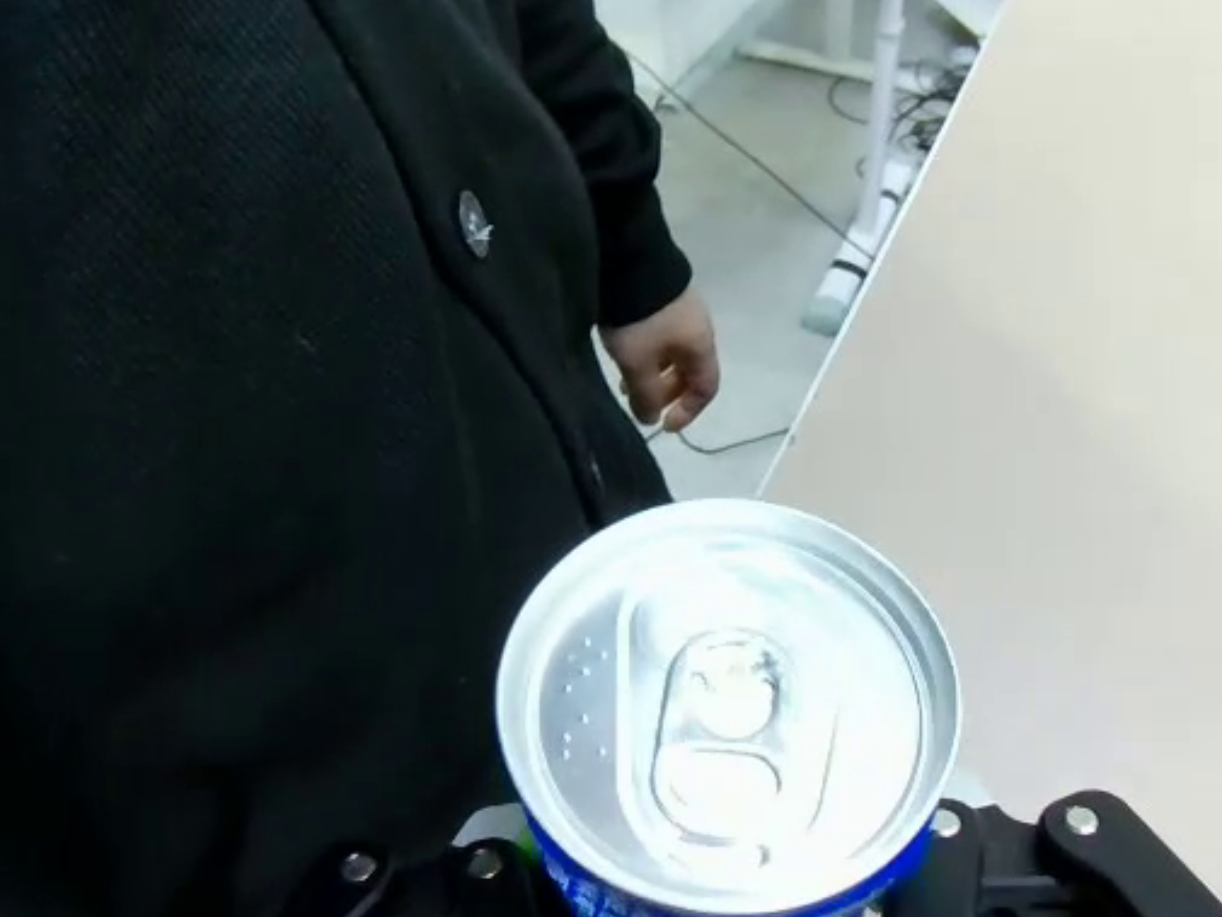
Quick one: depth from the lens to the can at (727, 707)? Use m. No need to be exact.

0.10 metres

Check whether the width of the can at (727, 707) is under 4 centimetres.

no

